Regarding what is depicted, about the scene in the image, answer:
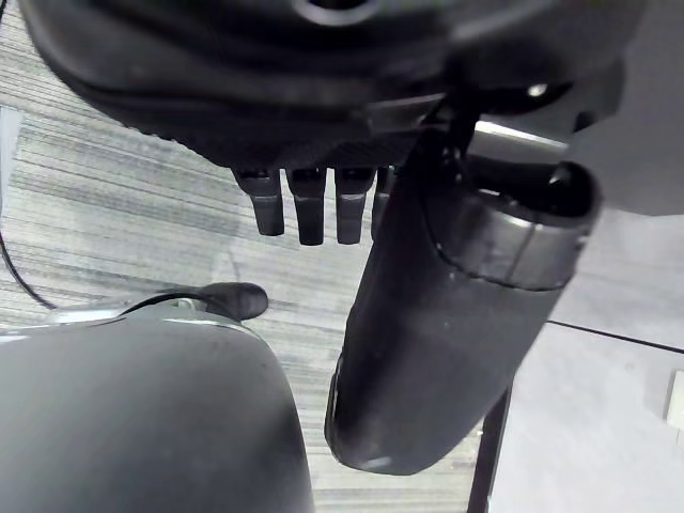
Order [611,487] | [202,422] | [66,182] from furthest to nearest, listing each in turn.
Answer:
[611,487] > [66,182] > [202,422]

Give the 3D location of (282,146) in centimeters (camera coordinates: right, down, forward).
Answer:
(-1.6, -2.6, 6.9)

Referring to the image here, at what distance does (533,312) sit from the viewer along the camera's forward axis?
5.4 centimetres

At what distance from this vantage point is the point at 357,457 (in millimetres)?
77

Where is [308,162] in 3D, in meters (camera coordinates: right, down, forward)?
(-0.012, -0.027, 0.081)

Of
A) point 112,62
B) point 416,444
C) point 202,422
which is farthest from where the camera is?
point 202,422

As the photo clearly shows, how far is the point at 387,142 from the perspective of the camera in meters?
0.07

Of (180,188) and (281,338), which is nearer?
(180,188)

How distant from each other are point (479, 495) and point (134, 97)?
1029mm

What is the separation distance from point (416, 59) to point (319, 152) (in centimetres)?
3.5

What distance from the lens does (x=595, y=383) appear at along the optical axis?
0.65 m

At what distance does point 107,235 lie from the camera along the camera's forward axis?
52.9 cm

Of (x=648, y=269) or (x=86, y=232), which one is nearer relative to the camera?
(x=86, y=232)

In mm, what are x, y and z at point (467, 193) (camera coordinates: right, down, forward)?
(15, -11, 46)

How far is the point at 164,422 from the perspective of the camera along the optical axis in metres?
0.10

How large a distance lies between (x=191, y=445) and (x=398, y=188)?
10.2cm

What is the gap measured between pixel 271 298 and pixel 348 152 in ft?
1.88

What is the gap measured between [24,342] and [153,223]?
482 millimetres

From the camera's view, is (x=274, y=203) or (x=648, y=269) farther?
(x=648, y=269)

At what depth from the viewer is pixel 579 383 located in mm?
683

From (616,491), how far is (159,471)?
791 mm

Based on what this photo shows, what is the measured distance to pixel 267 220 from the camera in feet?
0.57

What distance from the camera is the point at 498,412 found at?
2.750ft
